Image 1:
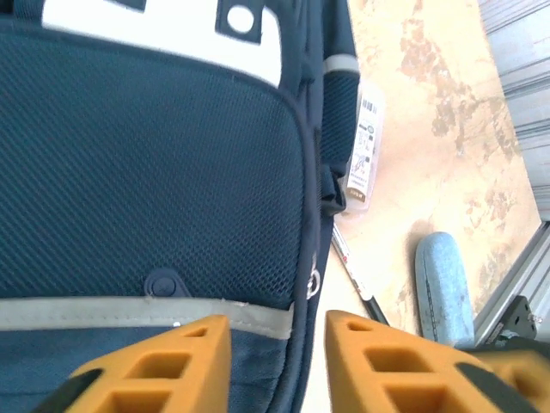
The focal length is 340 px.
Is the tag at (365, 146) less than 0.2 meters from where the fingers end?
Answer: Nope
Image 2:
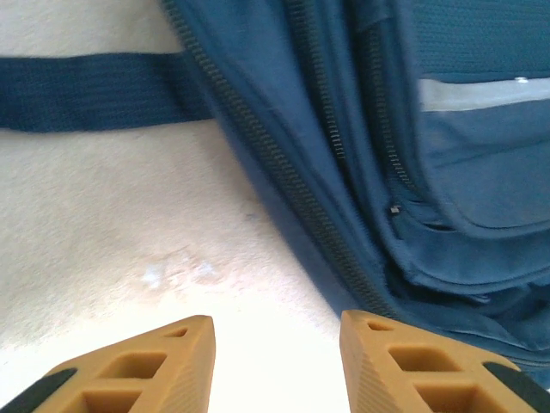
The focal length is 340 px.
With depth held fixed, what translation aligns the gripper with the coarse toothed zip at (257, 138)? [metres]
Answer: Left 0.005 meters, then up 0.048 meters
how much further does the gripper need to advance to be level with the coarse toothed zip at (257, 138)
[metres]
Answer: 0.019 meters
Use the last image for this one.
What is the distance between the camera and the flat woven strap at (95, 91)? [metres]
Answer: 0.108 meters
